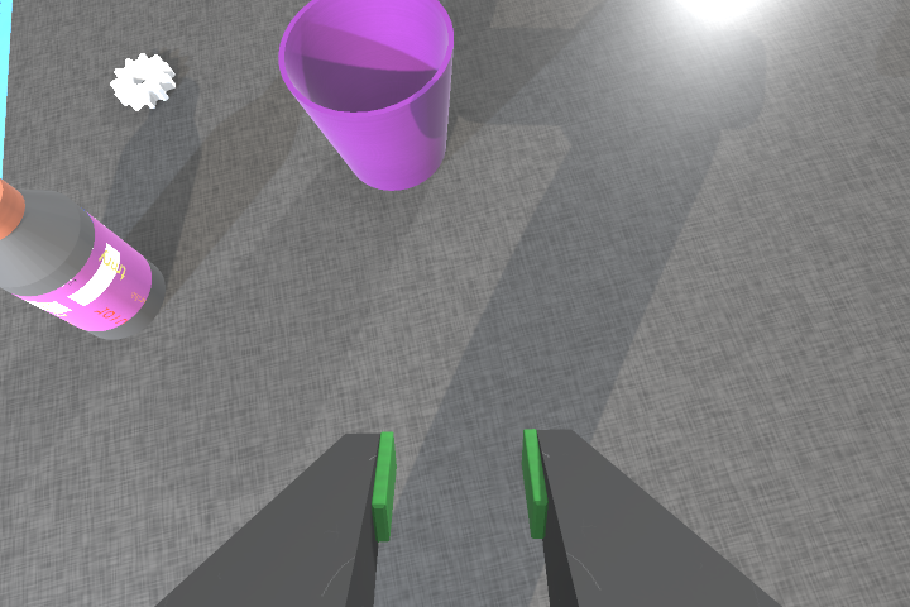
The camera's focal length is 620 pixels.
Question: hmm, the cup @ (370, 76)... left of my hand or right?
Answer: Left.

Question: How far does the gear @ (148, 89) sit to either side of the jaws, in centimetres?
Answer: Left: 20.4 centimetres.

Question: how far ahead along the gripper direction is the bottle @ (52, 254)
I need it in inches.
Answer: 6.7 inches.

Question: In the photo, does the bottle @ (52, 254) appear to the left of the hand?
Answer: Yes.

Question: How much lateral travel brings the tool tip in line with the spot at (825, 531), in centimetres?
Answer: Right: 17.4 centimetres.

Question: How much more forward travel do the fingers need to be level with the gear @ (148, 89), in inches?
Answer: 13.6 inches.

